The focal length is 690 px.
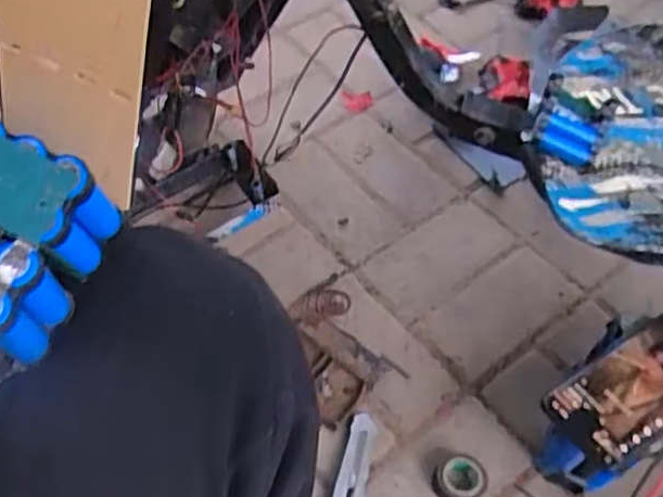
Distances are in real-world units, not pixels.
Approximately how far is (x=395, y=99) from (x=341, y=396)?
0.451m

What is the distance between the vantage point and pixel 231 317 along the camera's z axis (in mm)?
318

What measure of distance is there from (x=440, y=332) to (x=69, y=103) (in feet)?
1.913

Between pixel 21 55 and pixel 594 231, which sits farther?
pixel 594 231

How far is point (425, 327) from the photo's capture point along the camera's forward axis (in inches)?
31.83

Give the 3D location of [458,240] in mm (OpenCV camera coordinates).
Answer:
(154, -8, 892)

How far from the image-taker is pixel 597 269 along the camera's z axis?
2.862 ft

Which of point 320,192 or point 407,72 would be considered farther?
point 320,192

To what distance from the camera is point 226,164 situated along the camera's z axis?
0.846 m

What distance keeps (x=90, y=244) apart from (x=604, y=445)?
1.542 ft

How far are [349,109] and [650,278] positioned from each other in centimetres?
44.1

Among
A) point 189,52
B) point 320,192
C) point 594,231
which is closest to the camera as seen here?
point 594,231

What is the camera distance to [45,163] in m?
0.264

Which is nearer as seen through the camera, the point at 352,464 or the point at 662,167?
the point at 352,464

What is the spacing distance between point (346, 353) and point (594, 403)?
24.8 centimetres

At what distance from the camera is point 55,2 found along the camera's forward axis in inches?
10.54

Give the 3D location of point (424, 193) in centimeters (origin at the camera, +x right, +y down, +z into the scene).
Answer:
(11.6, -6.8, 92.0)

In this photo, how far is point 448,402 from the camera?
75.7cm

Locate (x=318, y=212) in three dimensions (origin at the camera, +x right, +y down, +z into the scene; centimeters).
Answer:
(-1.9, -4.4, 88.1)

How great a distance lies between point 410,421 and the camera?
2.422 feet

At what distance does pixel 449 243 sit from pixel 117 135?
0.632 metres

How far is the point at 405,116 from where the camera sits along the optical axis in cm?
98.8

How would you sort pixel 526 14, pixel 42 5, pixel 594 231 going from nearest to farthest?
1. pixel 42 5
2. pixel 594 231
3. pixel 526 14
